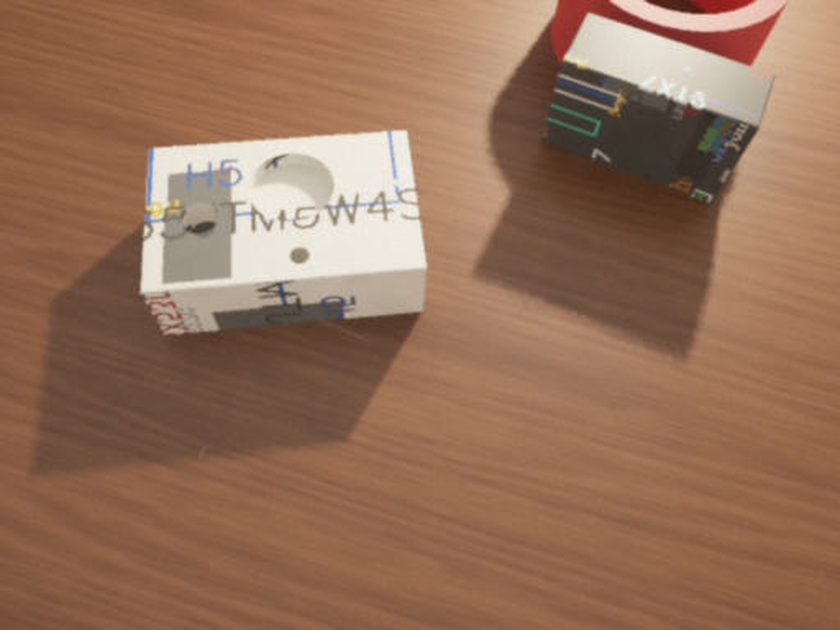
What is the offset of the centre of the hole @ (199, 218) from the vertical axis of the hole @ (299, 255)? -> Around 3.9 cm.
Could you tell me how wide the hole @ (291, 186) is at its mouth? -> Around 3.1 cm.
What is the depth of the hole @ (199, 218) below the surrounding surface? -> Around 1.2 cm.
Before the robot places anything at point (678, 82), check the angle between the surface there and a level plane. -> Around 0 deg.
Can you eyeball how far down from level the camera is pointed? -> Around 62 deg.
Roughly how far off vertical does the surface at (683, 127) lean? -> Around 0 deg.
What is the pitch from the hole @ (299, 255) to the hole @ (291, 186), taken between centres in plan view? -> Around 3.0 cm.
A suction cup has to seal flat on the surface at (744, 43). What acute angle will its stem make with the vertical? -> Around 89 deg.
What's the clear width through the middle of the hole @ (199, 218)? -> Around 1.3 cm.
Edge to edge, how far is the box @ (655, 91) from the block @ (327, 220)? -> Around 6.3 cm.
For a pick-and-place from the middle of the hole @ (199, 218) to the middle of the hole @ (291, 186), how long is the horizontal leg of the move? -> Around 3.4 cm.
